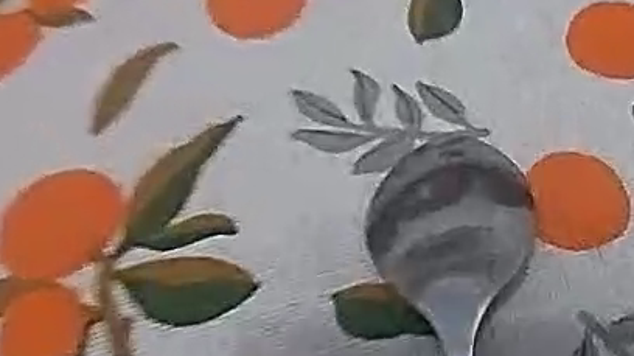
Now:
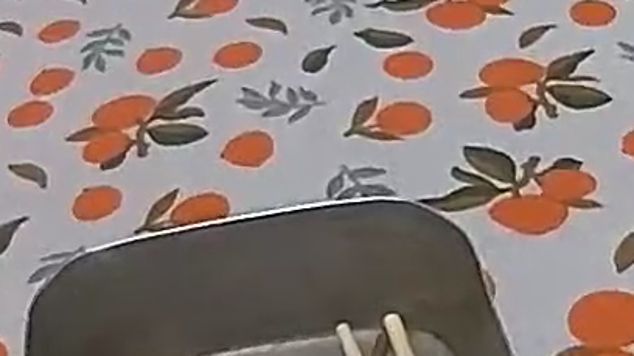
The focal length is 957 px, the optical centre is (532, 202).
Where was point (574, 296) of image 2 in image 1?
[13, 187]
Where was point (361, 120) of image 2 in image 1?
out of view
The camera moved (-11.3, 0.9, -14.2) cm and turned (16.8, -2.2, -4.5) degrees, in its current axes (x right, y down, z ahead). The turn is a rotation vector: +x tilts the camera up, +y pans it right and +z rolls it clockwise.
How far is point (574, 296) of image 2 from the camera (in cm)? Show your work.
Match in image 1: (13, 187)
Lens distortion: too large to triangulate
Estimated depth ≈ 31.3 cm
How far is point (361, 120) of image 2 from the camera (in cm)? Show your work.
Match in image 1: out of view, so can't triangulate
Estimated depth ≈ 37.6 cm
